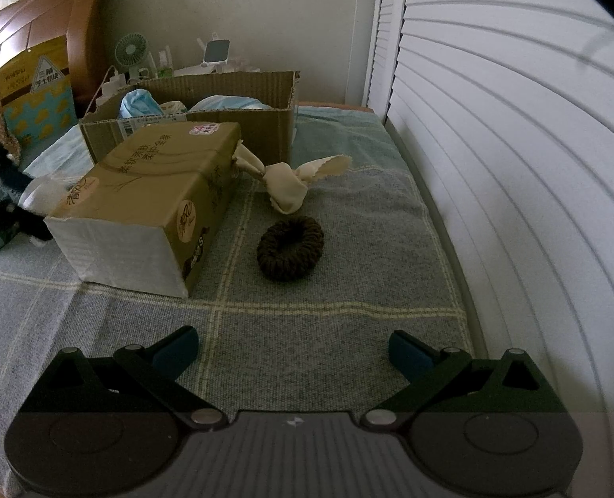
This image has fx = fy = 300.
- the spot at (232, 368) z-depth: 0.136 metres
- depth reading for the spot at (439, 148): 0.257 metres
- depth of the spot at (463, 123): 0.208 metres
- the spot at (434, 168) z-depth: 0.269 metres
